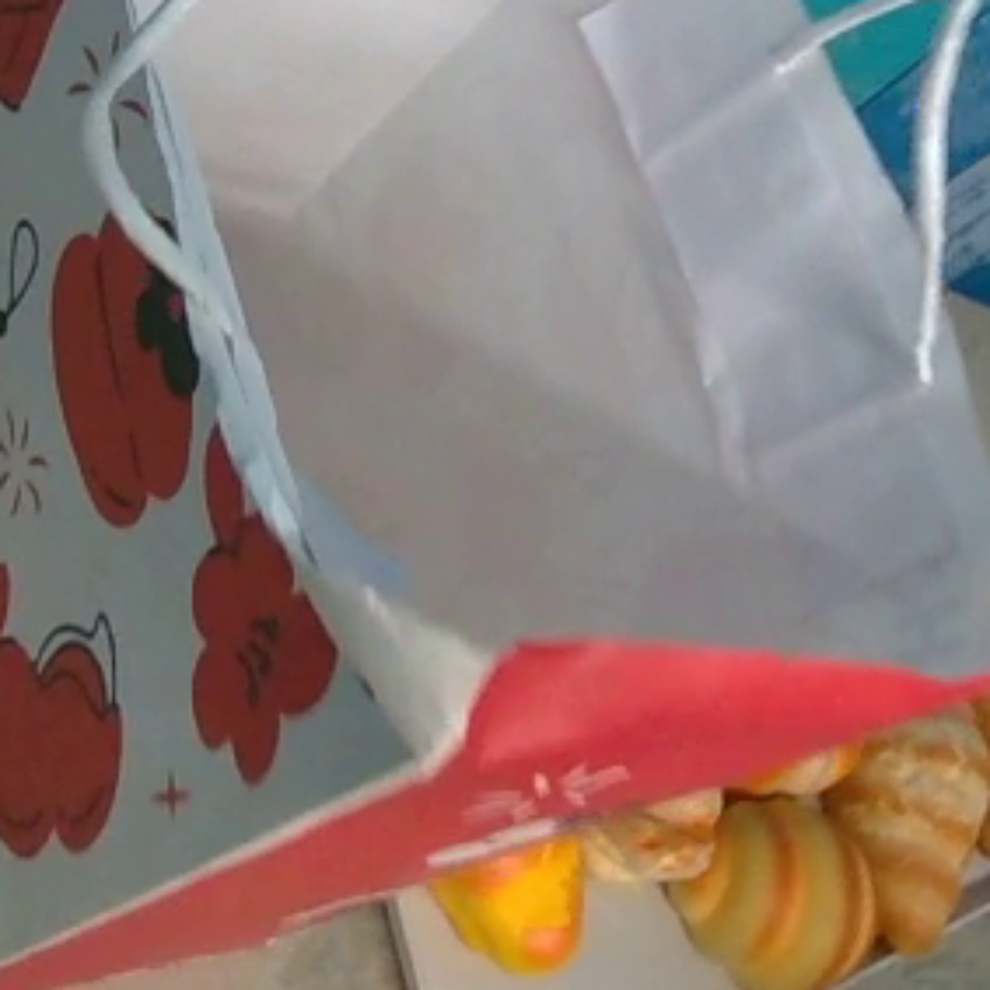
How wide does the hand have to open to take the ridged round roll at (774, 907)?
6.6cm
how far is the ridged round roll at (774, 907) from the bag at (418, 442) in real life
22.2cm
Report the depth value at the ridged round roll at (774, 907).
47.8cm
